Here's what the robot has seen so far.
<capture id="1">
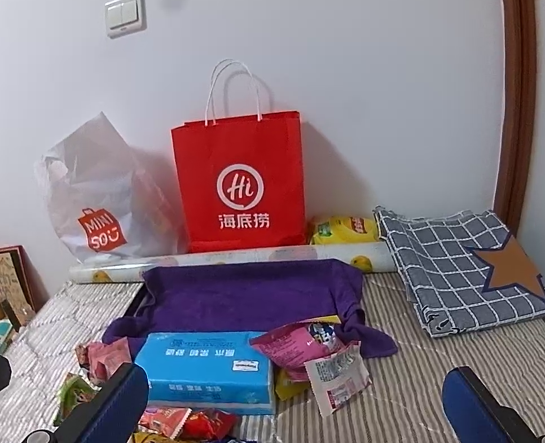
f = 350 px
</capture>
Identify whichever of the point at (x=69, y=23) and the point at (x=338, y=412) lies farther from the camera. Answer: The point at (x=69, y=23).
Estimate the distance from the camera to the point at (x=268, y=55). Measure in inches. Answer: 24.4 inches.
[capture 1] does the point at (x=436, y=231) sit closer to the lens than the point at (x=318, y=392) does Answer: Nope.
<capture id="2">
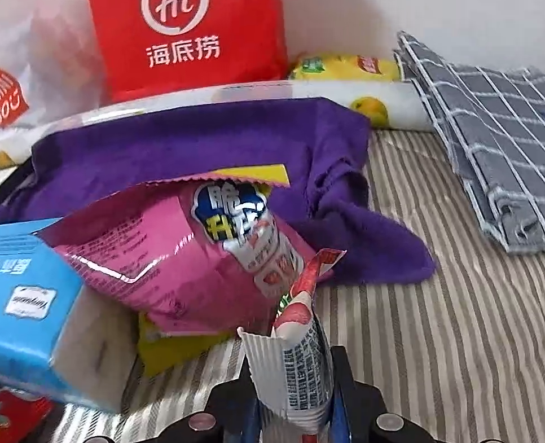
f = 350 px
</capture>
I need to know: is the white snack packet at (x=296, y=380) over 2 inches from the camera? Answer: Yep.
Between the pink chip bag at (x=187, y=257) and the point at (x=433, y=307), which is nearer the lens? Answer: The pink chip bag at (x=187, y=257).
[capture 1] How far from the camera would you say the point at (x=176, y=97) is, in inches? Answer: 26.0 inches.
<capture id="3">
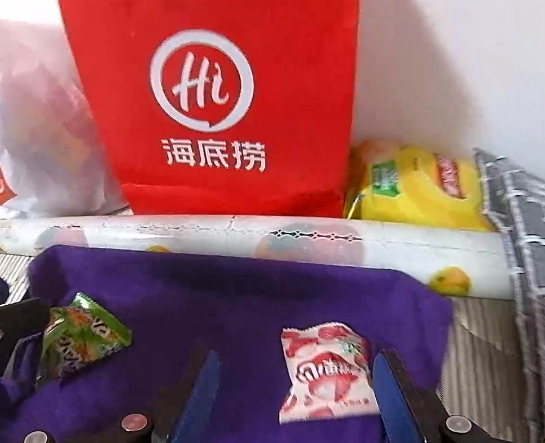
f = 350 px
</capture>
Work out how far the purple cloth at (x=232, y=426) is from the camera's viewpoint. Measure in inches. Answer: 8.0 inches.
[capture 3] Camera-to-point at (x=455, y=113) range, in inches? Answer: 12.8 inches.
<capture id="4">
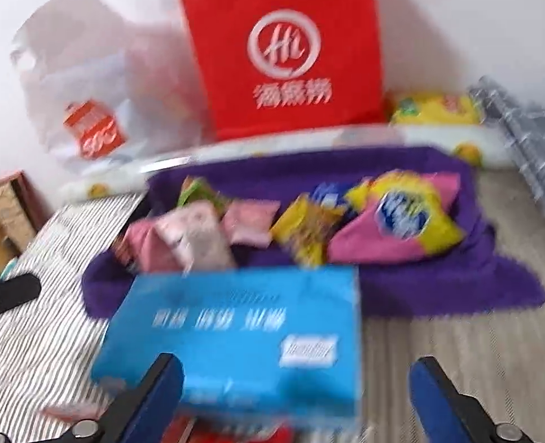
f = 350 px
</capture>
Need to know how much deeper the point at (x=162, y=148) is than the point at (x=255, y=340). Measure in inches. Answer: 11.7 inches.
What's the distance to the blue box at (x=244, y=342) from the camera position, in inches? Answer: 6.7 inches.
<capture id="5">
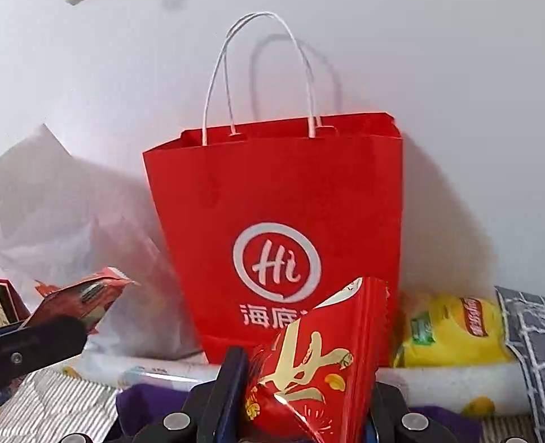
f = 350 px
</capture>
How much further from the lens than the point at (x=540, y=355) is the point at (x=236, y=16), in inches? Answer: 3.3 inches.
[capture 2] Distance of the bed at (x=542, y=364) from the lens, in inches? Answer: 5.0 inches.
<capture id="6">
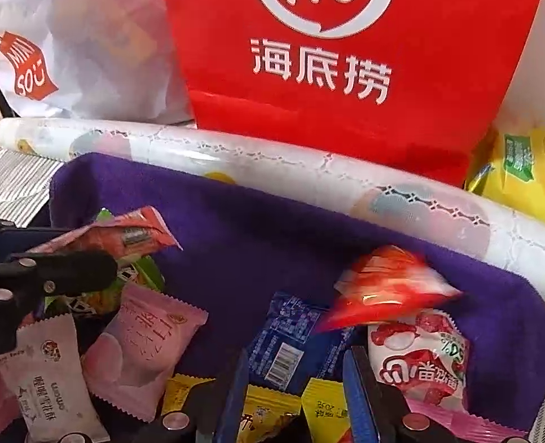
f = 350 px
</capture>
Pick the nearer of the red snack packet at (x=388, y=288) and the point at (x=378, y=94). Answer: The red snack packet at (x=388, y=288).
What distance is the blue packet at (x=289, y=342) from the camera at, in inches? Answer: 6.6 inches.
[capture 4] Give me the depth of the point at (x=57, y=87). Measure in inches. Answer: 15.0 inches.
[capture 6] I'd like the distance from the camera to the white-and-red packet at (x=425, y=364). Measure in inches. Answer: 5.9 inches.
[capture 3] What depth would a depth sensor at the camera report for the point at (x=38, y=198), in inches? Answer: 12.4 inches.
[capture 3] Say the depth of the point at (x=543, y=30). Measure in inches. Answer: 8.9 inches.
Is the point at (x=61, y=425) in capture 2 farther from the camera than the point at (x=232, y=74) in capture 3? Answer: Nope.
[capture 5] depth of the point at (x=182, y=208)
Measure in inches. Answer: 12.5 inches.
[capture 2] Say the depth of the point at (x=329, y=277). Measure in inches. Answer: 7.2 inches.
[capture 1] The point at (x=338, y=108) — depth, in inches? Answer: 25.8 inches.
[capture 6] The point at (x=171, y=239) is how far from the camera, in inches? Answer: 6.7 inches.
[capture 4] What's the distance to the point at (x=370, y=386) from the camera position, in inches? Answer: 7.6 inches.
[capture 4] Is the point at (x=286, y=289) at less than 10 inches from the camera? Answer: Yep.
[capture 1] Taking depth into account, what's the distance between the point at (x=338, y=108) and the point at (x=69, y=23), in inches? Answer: 24.7 inches.
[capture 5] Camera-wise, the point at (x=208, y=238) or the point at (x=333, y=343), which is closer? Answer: The point at (x=333, y=343).
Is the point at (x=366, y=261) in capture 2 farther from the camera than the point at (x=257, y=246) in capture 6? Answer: Nope.
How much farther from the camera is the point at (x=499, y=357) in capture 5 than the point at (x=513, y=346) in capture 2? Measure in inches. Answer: 6.8 inches.
